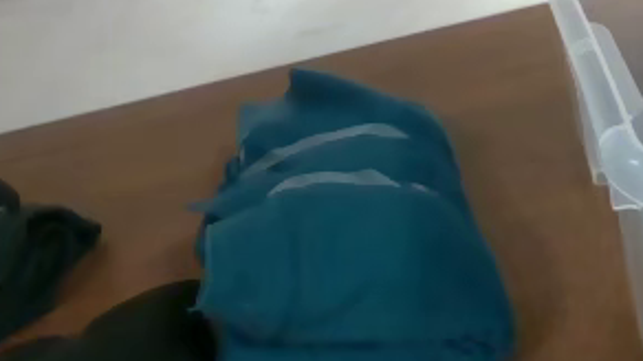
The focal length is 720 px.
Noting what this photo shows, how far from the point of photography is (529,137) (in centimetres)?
43.9

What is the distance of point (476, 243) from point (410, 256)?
0.113 ft

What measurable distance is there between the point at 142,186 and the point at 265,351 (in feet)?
0.868

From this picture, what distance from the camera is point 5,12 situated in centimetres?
61.7

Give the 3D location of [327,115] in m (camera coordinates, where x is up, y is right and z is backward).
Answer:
(0.037, 0.004, -0.405)

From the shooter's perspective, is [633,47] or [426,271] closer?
[426,271]

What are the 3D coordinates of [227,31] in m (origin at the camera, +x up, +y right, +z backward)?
(0.130, -0.081, -0.623)

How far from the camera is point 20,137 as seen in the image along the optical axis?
65.9 centimetres

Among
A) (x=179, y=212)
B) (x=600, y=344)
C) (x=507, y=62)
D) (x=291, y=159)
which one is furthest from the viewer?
(x=507, y=62)

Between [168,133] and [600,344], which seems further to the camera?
[168,133]

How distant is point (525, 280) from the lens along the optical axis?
341mm

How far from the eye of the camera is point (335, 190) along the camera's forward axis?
0.308 meters

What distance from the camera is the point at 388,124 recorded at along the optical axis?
38.5 centimetres

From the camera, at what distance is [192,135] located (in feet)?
1.871

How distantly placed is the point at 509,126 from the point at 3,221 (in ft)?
1.047

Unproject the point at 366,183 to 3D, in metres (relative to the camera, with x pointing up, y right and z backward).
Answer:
(-0.001, 0.020, -0.316)

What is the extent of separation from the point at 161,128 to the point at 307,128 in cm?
22.9

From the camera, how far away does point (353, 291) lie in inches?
10.96

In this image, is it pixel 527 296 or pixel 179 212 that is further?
pixel 179 212

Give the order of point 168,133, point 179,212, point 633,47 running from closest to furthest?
1. point 633,47
2. point 179,212
3. point 168,133

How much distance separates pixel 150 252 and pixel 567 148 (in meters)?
0.260

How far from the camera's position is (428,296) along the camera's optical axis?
0.283 meters

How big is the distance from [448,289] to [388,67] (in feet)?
1.048
